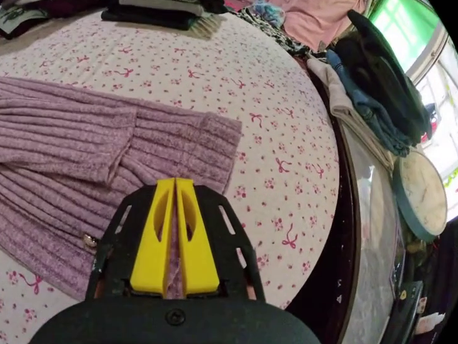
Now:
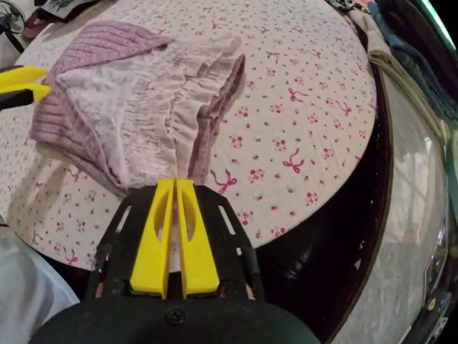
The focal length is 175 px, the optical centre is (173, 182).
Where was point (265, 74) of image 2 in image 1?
[253, 141]
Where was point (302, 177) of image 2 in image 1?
[296, 251]
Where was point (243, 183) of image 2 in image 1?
hidden
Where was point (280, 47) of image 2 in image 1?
[260, 108]
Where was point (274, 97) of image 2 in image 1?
[266, 171]
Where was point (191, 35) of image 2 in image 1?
[166, 83]
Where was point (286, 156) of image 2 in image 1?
[283, 234]
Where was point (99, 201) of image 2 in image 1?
hidden
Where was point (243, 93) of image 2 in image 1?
[238, 168]
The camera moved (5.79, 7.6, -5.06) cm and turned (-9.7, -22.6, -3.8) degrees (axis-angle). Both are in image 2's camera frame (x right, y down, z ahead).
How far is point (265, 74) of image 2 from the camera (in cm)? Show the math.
In image 1: (253, 141)
Lens distortion: too large to triangulate
Depth by eye ~ 20.1 cm
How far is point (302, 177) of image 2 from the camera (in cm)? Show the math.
In image 1: (296, 251)
Lens distortion: too large to triangulate
Depth by eye ~ 16.5 cm
